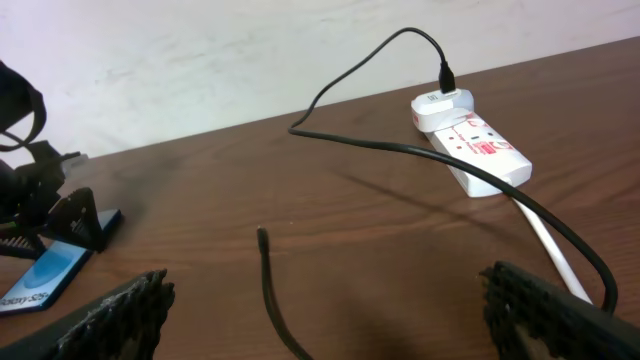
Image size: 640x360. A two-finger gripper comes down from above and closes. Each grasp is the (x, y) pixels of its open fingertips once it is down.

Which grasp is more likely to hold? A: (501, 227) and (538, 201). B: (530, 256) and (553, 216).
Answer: A

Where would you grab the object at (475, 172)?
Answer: [[468, 217], [544, 198]]

